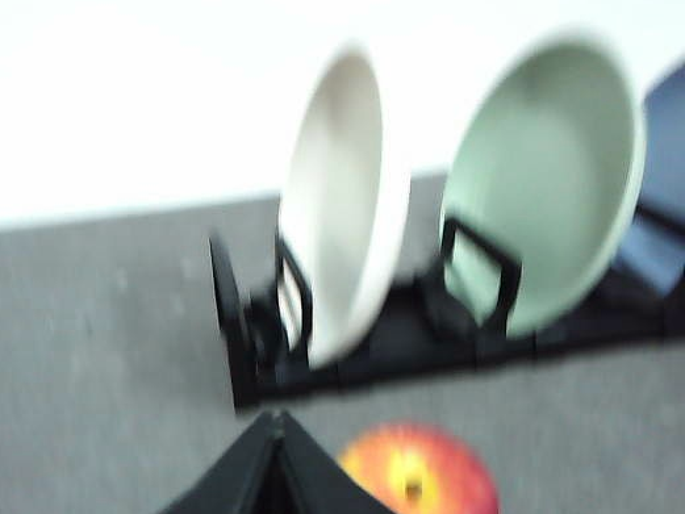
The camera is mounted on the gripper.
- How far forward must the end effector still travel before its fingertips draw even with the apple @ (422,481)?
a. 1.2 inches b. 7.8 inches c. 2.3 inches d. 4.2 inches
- d
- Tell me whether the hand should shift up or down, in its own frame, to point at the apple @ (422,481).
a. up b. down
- b
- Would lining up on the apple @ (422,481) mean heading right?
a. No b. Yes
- b
